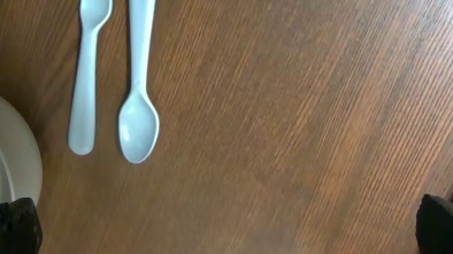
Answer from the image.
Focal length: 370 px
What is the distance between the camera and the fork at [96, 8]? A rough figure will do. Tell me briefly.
The depth is 0.29m.
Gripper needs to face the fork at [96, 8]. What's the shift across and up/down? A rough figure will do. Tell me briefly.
The offset is 0.10m to the left and 0.00m up.
